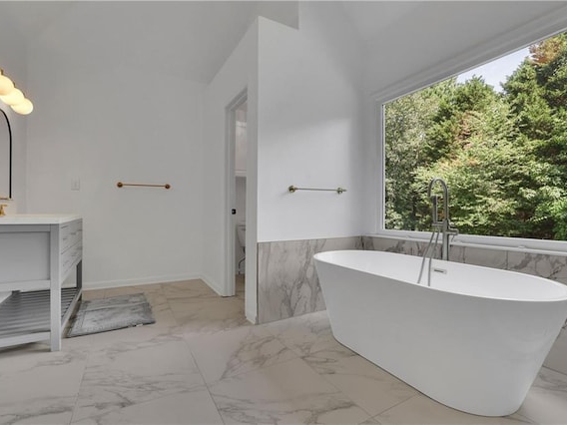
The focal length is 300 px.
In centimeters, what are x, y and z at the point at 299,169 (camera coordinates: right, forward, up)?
(14, 247, 36)

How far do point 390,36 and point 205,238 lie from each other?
2.86m

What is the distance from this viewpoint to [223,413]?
125 cm

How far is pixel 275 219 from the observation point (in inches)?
92.1

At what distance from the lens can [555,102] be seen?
175 centimetres

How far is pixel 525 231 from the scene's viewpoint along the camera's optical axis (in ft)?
6.14

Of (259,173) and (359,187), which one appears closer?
(259,173)

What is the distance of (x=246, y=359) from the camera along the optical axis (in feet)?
5.63

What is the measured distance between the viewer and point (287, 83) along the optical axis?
7.86 ft

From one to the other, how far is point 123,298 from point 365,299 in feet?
7.54

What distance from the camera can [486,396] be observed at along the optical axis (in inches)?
49.6

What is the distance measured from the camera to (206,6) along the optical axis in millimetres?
2969

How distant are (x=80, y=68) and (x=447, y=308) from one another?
3.89 m

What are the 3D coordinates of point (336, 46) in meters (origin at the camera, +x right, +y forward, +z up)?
(0.48, 2.71, 1.51)

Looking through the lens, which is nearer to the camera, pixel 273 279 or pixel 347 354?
pixel 347 354

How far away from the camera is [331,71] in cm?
266

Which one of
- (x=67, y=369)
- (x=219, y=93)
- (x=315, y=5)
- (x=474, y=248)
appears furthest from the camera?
(x=219, y=93)

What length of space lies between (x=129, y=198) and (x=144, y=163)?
43 centimetres

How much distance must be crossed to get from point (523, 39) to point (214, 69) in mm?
2917

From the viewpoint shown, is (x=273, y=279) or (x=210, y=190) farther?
(x=210, y=190)

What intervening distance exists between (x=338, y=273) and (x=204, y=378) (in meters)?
0.93

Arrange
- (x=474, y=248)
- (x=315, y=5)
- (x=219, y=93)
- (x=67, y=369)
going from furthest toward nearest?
(x=219, y=93), (x=315, y=5), (x=474, y=248), (x=67, y=369)

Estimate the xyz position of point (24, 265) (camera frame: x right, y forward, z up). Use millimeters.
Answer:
(-1459, 1644, -300)
